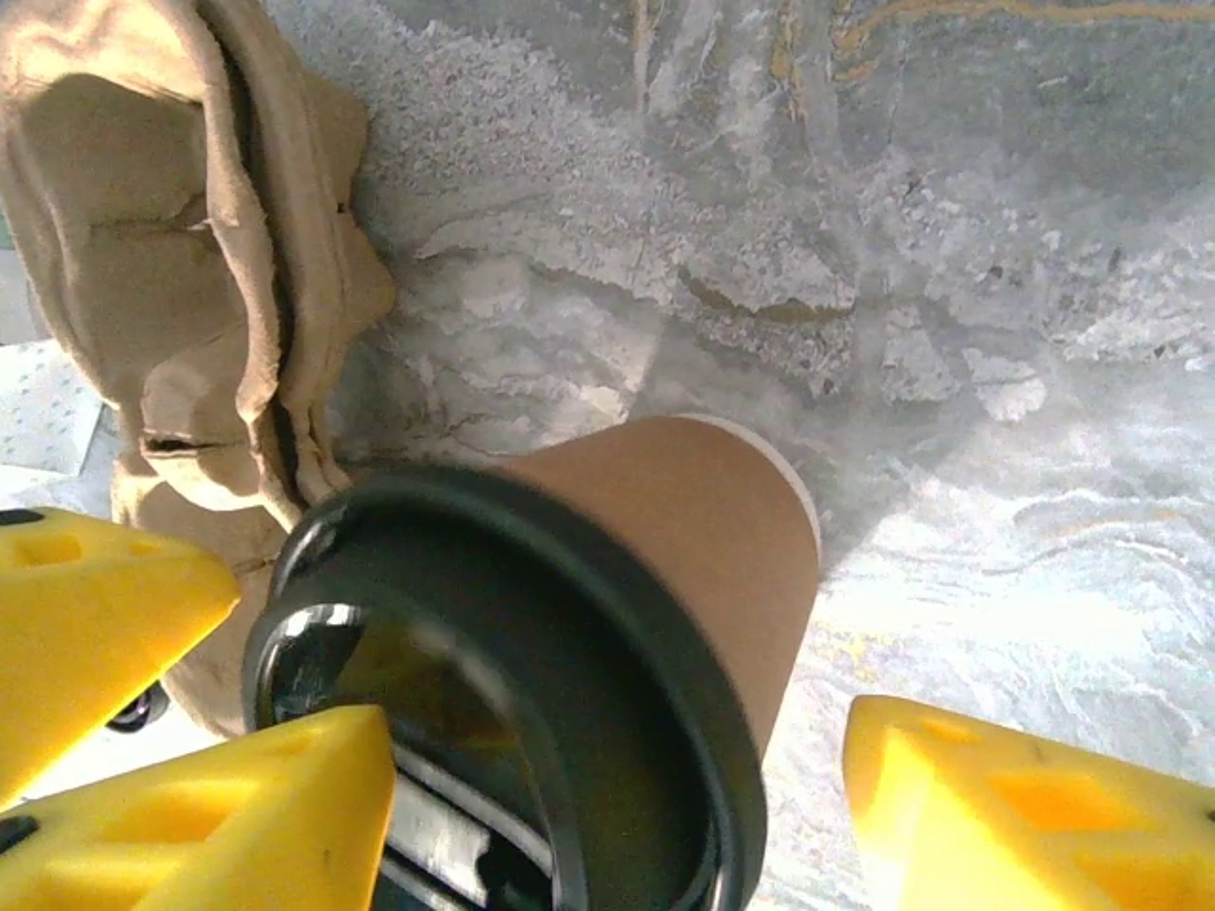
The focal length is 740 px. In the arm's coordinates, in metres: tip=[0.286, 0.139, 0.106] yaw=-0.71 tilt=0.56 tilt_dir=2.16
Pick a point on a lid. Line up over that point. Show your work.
Lid: pixel (572, 735)
Spot straight below the gripper: (618, 736)
Gap right in the image ≈ 0.000 m
Gap up in the image ≈ 0.008 m
Image right, in the arm's axes = (cos(yaw), sin(yaw)) = (cos(-0.71), sin(-0.71)) = (0.758, -0.652)
Image up, in the arm's axes = (-sin(yaw), cos(yaw)) = (0.652, 0.758)
Move = gap right * image right + gap up * image up = 0.000 * (0.758, -0.652) + 0.008 * (0.652, 0.758) = (0.005, 0.006) m
New position = tip + move = (0.286, 0.139) + (0.005, 0.006) = (0.291, 0.145) m
Length of the move = sqrt(0.005^2 + 0.006^2) = 0.008 m
Lined up before the move (within 0.02 m)? 0.008 < 0.02, so yes
